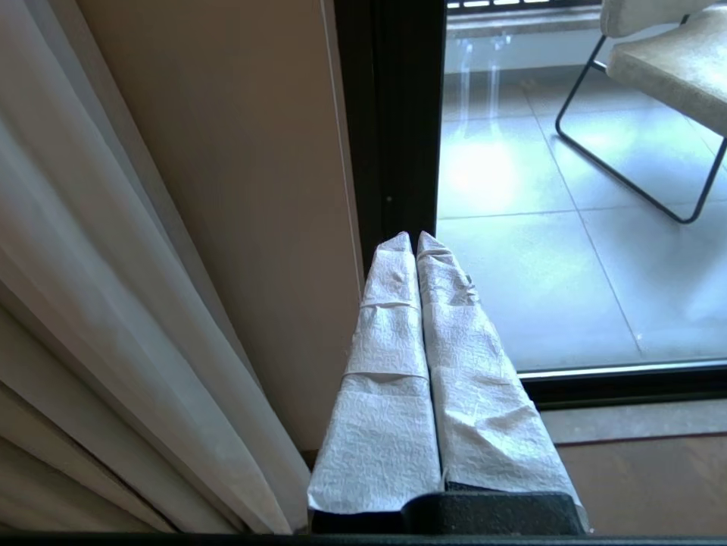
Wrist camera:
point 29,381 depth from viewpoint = 0.454 meters
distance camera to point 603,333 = 1.227 meters
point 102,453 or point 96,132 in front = Point 96,132
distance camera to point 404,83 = 0.567 meters
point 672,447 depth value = 1.058 meters
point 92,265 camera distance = 0.369 meters
